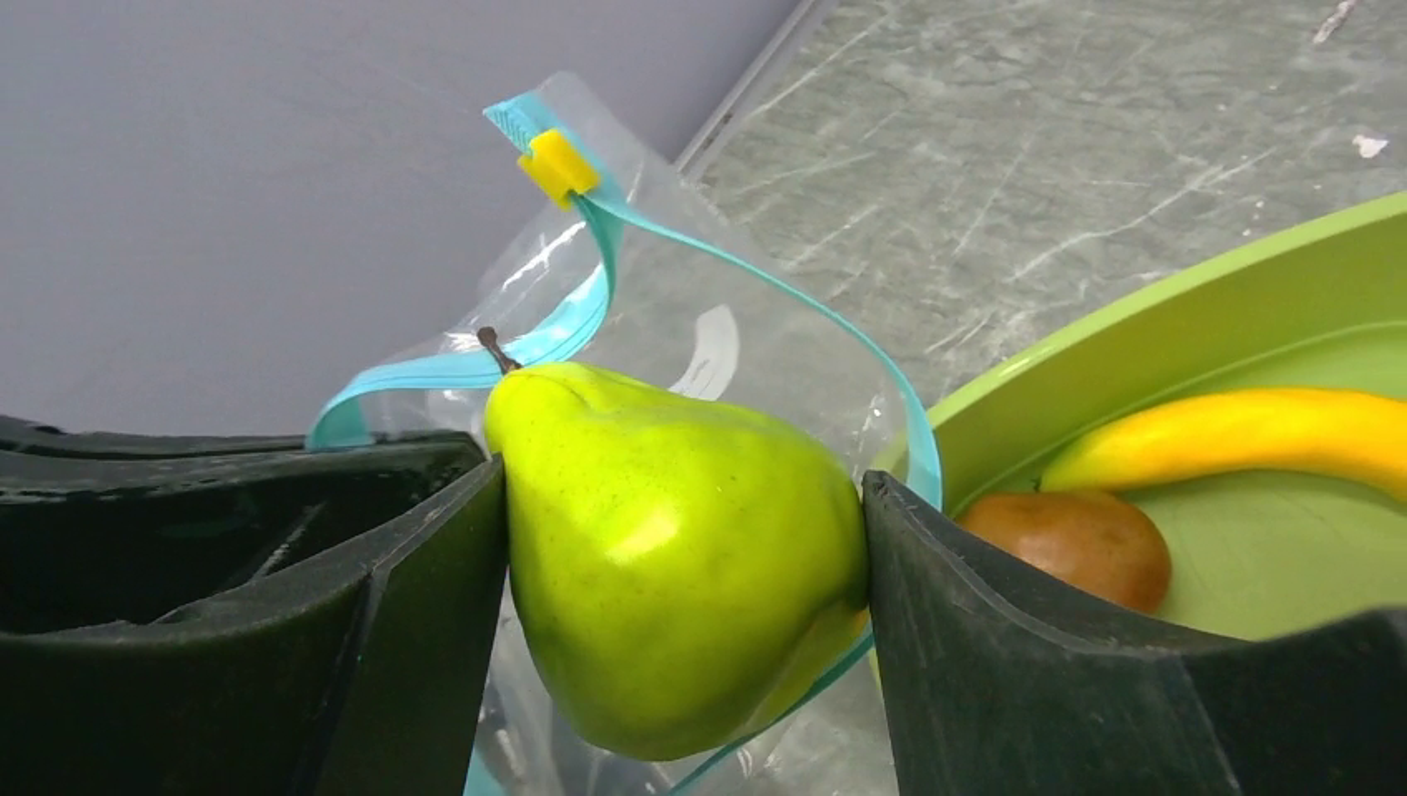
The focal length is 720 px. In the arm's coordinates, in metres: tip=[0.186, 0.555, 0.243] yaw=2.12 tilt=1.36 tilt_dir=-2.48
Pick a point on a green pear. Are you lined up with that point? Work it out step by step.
Green pear: pixel (672, 556)
Where the gripper would land if lowered straight down: (688, 484)
Error right in the picture ~ 0.014 m (measured in the arm's xy plane; from this camera angle, the point appears left of the landing spot)
Error up in the picture ~ -0.023 m
Picture right, in the arm's axes = (cos(yaw), sin(yaw)) = (cos(2.12), sin(2.12)) = (-0.522, 0.853)
Picture up, in the arm's axes = (-sin(yaw), cos(yaw)) = (-0.853, -0.522)
Move = error right * picture right + error up * picture up = 0.014 * (-0.522, 0.853) + (-0.023) * (-0.853, -0.522) = (0.012, 0.024) m
Goal = tip + move = (0.186, 0.555) + (0.012, 0.024) = (0.198, 0.579) m
Length of the move = sqrt(0.012**2 + 0.024**2) = 0.027 m
Lined up (within 0.02 m)? 0.027 >= 0.02, so no
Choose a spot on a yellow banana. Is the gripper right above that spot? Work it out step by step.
Yellow banana: pixel (1263, 435)
Where the gripper would land if lowered straight down: (688, 484)
Error right in the picture ~ 0.138 m
Error up in the picture ~ 0.056 m
Picture right, in the arm's axes = (cos(yaw), sin(yaw)) = (cos(2.12), sin(2.12)) = (-0.522, 0.853)
Picture up, in the arm's axes = (-sin(yaw), cos(yaw)) = (-0.853, -0.522)
Move = error right * picture right + error up * picture up = 0.138 * (-0.522, 0.853) + 0.056 * (-0.853, -0.522) = (-0.120, 0.088) m
Goal = tip + move = (0.186, 0.555) + (-0.120, 0.088) = (0.066, 0.643) m
Length of the move = sqrt((-0.120)**2 + 0.088**2) = 0.149 m
Lined up (within 0.02 m)? 0.149 >= 0.02, so no
